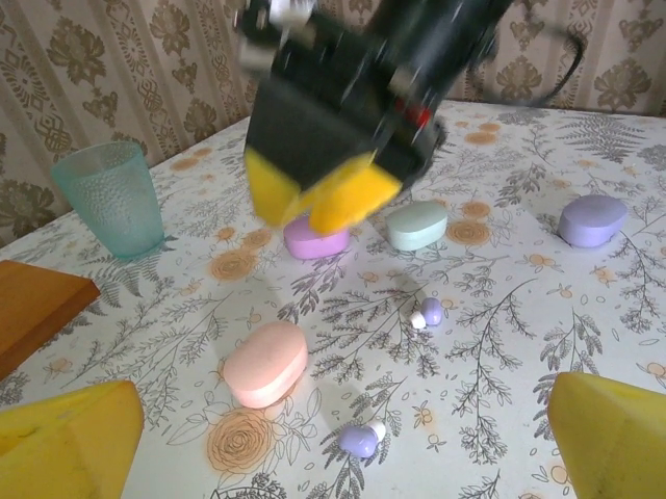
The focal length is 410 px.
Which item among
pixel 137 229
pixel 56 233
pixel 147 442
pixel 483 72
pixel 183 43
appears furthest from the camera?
pixel 483 72

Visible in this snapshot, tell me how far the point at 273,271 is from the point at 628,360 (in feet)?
0.885

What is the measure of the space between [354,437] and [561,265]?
22.3cm

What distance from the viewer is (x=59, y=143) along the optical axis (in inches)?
19.17

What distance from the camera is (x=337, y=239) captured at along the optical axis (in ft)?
1.183

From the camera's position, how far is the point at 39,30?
17.47 inches

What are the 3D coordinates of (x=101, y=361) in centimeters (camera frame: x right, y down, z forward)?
(-17.6, 8.3, 30.1)

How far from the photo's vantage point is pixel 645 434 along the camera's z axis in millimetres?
64

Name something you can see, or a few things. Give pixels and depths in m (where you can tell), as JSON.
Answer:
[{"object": "teal glass", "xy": [110, 198]}, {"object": "mint case", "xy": [417, 226], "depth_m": 0.352}, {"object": "shut pink charging case", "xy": [265, 363], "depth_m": 0.252}, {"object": "pink-lilac case", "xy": [315, 240]}, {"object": "lilac case", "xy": [591, 219], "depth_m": 0.331}]

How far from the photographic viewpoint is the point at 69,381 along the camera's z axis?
0.289m

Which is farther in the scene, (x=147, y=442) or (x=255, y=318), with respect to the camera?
(x=255, y=318)

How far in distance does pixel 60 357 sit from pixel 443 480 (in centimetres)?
28.8

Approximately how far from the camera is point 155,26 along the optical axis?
0.551 metres

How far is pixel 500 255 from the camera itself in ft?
1.137

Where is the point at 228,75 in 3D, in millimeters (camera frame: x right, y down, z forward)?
(-181, -293, 676)

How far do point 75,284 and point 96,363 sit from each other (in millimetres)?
88

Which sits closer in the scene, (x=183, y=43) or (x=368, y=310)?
(x=368, y=310)

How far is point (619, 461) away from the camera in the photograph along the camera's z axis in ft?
0.228
